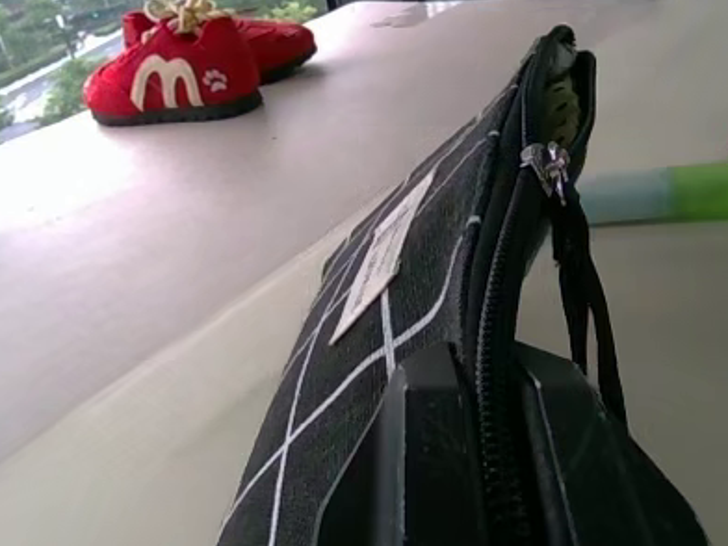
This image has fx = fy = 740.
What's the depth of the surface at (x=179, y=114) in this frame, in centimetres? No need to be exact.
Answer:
Maybe 46cm.
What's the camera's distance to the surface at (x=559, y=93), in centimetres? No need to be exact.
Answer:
About 15cm from the camera.
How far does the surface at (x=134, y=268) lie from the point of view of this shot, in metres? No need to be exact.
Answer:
About 0.32m from the camera.
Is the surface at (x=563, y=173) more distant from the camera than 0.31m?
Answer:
No
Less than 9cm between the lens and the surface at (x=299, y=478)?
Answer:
No
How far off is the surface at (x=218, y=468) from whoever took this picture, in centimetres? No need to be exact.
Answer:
Around 20cm.
